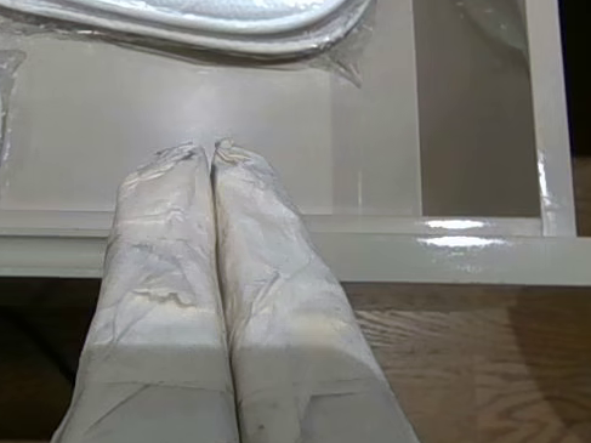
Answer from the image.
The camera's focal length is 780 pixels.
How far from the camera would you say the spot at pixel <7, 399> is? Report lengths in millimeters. Looks like 807 millimetres.
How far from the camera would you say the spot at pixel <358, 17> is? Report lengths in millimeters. Looks like 509 millimetres.
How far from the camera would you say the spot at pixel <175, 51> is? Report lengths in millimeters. Looks like 502 millimetres.
